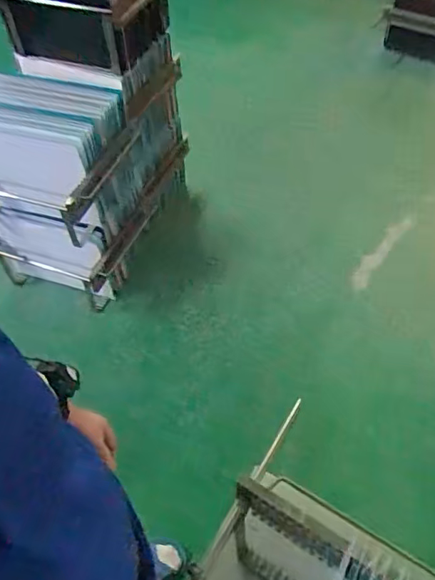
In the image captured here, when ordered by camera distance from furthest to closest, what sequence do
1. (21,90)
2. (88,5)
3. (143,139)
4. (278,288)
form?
(278,288), (143,139), (21,90), (88,5)

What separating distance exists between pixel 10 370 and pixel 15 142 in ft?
4.257

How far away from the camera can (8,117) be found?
1485 mm

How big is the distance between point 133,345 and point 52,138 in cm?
74.1

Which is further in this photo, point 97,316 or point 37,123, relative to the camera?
point 97,316

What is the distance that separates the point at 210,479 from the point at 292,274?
34.56 inches

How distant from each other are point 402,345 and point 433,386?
19.6cm

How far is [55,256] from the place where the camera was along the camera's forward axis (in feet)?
5.856

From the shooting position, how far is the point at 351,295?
1.926 m

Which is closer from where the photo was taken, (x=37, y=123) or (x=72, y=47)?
(x=37, y=123)

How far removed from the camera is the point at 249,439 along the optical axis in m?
1.530

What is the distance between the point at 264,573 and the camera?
866 mm

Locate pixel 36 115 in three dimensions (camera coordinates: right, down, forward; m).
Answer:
(-0.536, -0.520, 1.492)

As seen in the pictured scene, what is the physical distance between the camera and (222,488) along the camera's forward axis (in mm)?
1481

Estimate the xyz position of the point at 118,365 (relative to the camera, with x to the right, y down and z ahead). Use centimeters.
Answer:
(-33.5, 25.4, 174.6)

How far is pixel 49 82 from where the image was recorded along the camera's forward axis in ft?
5.399

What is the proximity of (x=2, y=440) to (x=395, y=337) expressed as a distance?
6.041 feet

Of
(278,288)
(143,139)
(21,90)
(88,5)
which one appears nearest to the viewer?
(88,5)

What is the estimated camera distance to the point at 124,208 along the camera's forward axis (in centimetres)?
176.9

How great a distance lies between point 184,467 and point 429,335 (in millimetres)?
1064

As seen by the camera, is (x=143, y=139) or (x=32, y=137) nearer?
(x=32, y=137)

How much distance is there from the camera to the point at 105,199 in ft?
5.396

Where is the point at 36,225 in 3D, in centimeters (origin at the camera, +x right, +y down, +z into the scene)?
(-61.4, -22.2, 173.4)
